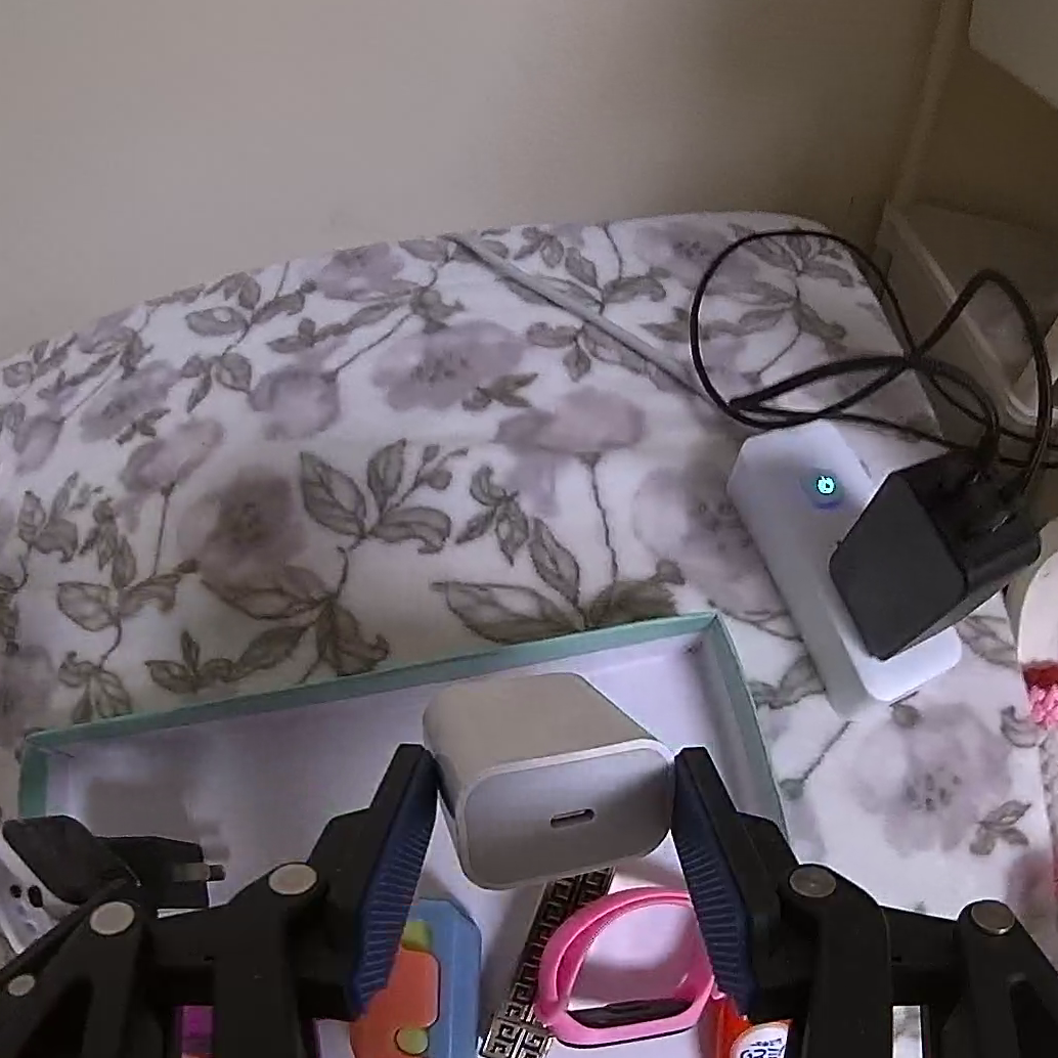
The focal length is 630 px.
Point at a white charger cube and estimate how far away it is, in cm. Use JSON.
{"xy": [553, 781], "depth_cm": 10.5}
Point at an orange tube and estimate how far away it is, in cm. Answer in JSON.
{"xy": [746, 1049], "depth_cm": 15.3}
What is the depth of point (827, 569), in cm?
21.3
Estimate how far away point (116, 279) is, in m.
0.348
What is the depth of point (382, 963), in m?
0.072
